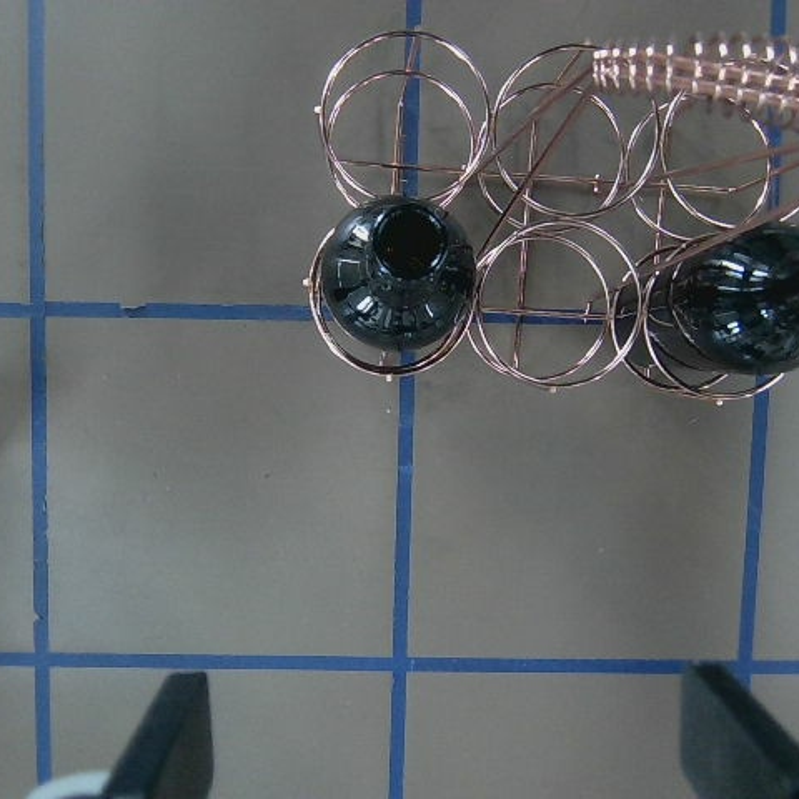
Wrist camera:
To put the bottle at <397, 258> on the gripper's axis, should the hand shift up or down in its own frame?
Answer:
Up.
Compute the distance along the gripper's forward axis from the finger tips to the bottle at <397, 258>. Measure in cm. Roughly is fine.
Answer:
Roughly 10 cm.
